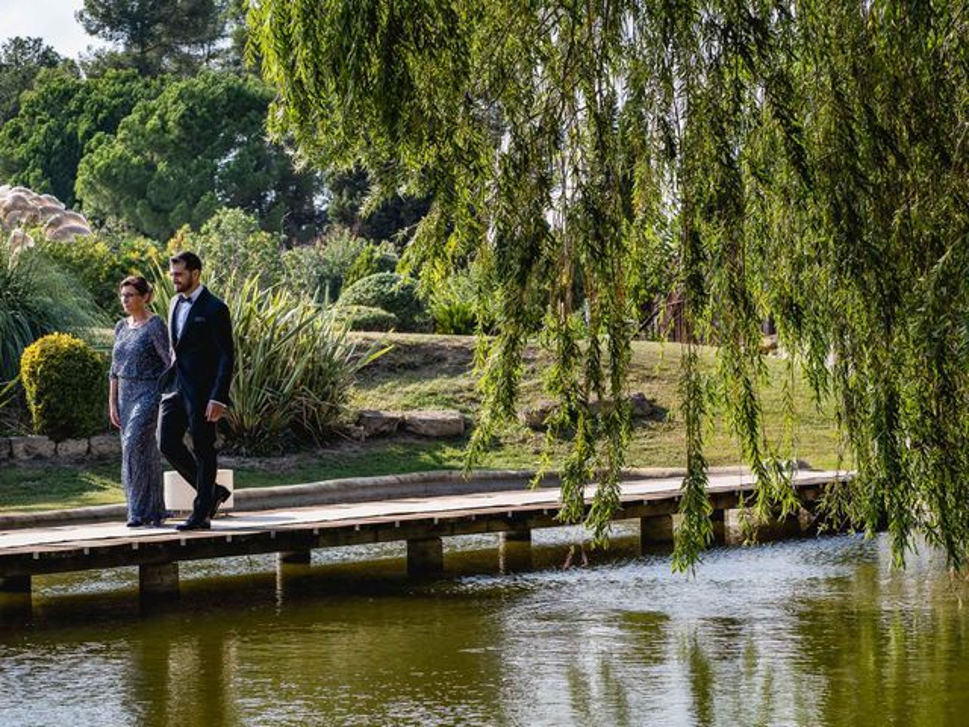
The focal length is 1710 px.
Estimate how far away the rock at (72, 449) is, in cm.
1753.1
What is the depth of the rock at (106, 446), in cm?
1786.7
